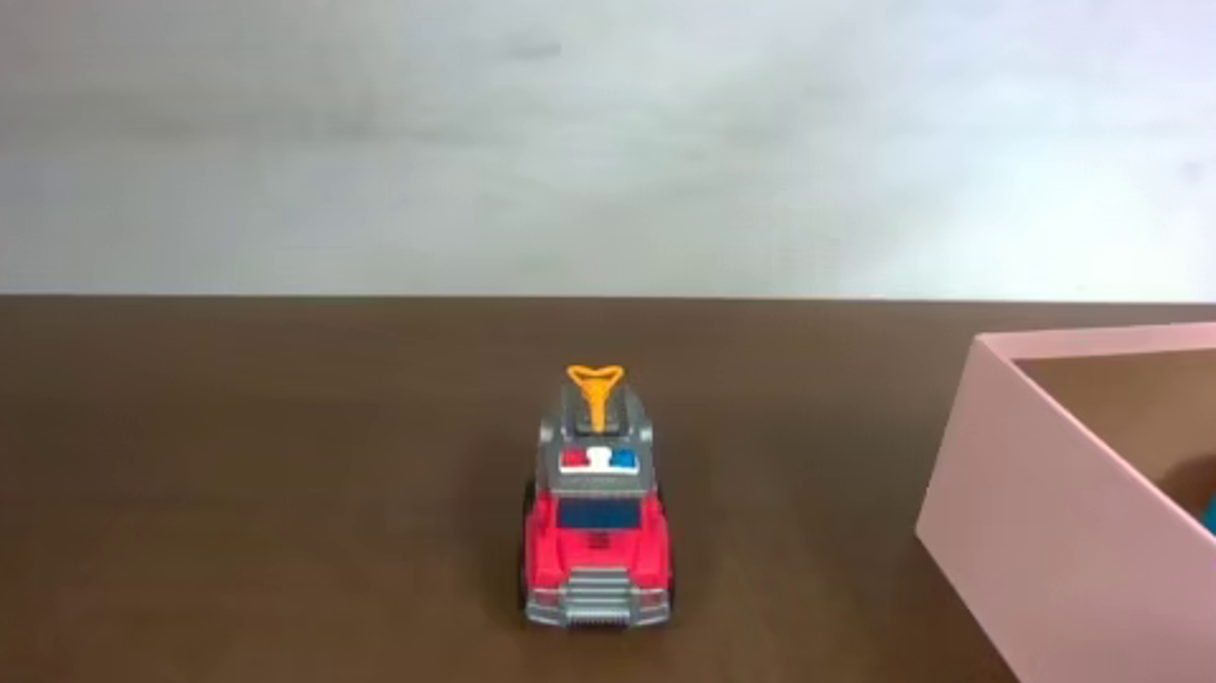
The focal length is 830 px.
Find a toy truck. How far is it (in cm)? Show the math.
Pixel: (597, 557)
Edges: (597, 369), (597, 623)
Size in the image = 623 - 369 = 254 px
Real size ≈ 10.7 cm
Depth = focal length * real size / size in the image = 830 * 10.7 / 254 = 35.0 cm
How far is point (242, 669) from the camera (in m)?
0.327
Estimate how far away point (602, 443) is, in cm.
32.4
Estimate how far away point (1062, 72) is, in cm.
53.3
